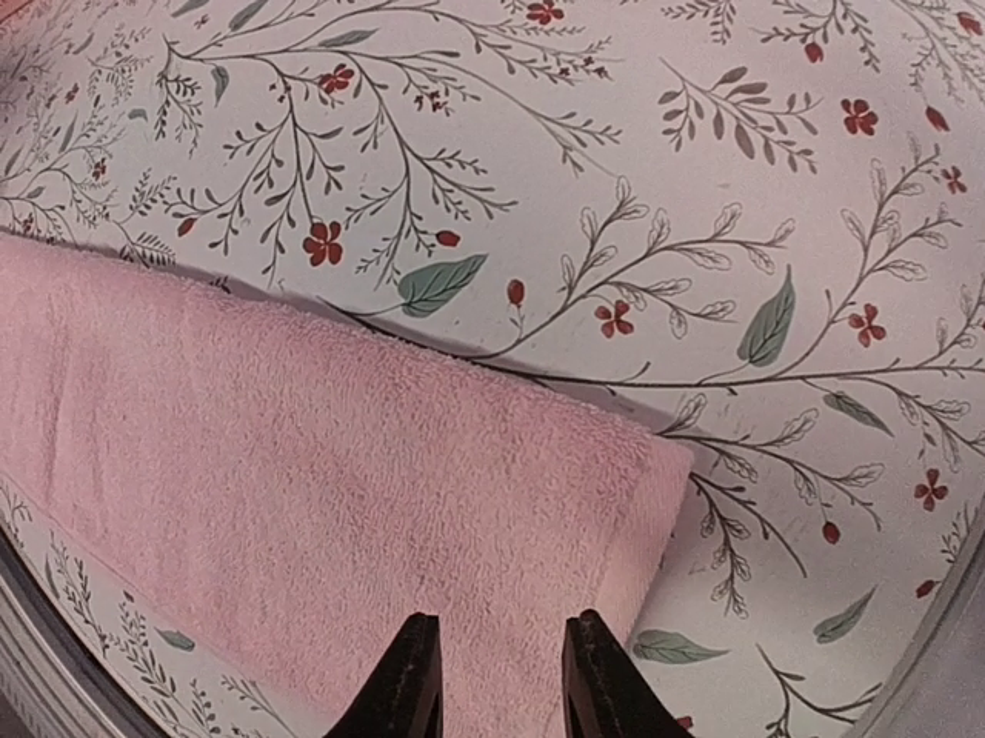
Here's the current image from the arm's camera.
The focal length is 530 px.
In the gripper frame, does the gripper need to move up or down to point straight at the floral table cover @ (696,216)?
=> Up
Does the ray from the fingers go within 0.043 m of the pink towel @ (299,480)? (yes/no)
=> No
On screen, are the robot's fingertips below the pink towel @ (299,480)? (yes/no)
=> Yes
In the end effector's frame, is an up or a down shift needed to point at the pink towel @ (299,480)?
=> Down
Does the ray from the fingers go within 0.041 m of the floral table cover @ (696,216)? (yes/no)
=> No
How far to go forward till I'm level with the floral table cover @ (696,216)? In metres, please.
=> 0.101 m
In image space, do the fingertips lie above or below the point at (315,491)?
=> Below
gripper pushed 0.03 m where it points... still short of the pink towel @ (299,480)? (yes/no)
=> Yes
